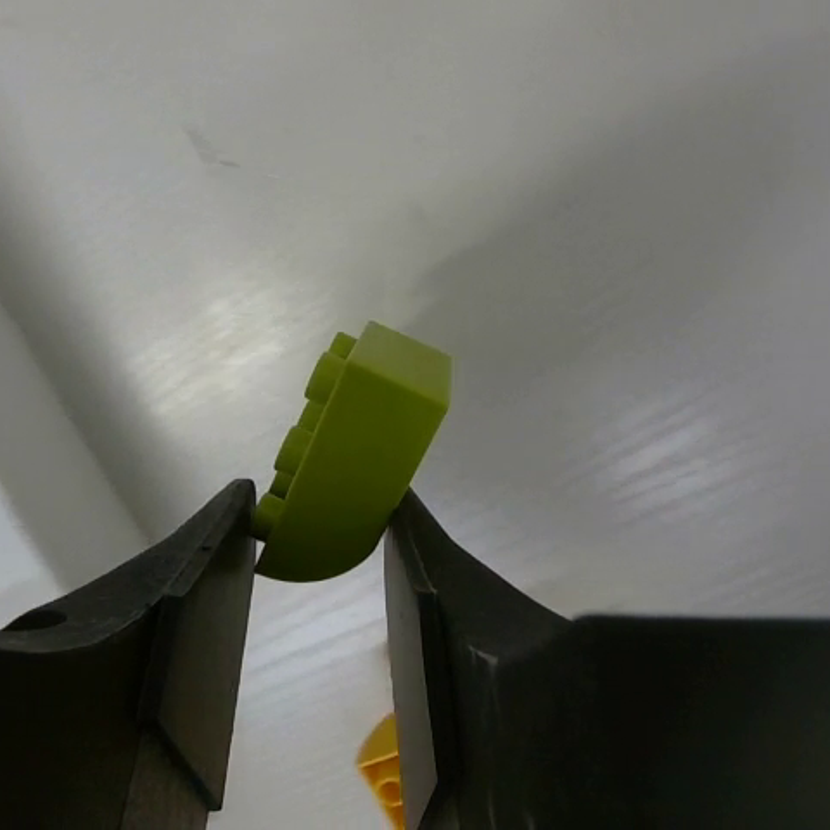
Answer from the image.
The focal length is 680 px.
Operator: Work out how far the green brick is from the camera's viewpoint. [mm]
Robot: 120
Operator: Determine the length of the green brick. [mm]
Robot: 53
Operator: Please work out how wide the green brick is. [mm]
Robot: 24
